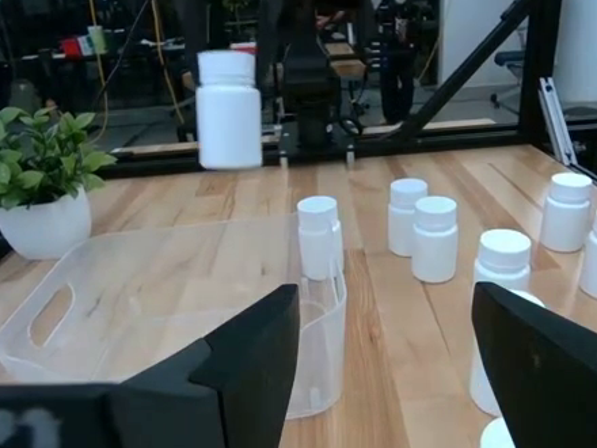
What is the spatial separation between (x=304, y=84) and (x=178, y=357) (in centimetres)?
62.2

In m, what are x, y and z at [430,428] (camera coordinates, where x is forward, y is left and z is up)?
(0.253, -0.079, -0.122)

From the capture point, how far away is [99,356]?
1.165ft

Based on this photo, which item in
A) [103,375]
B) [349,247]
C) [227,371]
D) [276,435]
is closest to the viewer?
[227,371]

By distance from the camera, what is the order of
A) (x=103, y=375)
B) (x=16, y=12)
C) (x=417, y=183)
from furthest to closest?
1. (x=16, y=12)
2. (x=417, y=183)
3. (x=103, y=375)

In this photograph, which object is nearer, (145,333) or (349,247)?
(145,333)

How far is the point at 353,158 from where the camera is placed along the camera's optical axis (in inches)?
27.84

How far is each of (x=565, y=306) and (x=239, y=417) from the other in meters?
0.35

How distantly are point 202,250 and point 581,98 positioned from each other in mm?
4614

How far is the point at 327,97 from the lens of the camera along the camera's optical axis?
0.68 m

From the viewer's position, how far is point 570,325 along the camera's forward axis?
0.243ft

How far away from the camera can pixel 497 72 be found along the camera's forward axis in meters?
4.65

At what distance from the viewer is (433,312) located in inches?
13.71

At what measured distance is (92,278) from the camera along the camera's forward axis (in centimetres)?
36.3

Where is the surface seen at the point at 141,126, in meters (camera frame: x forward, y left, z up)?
(3.937, 1.325, 0.830)

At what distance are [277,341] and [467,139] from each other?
71.3 cm

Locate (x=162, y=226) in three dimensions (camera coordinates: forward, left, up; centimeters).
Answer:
(56.7, 16.7, -0.3)

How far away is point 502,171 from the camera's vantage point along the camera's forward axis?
0.61m

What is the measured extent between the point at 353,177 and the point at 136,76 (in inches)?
152.27

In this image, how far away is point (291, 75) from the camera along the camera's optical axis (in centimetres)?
64.5

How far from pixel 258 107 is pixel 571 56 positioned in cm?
463.7

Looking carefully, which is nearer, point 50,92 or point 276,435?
point 276,435
